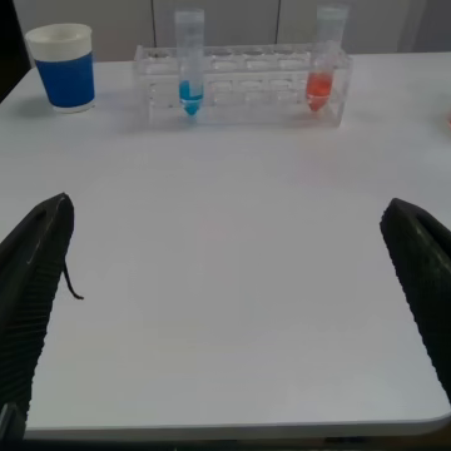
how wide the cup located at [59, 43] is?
0.066 metres
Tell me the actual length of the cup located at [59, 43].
0.109 metres
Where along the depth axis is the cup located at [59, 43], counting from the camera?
0.456 metres
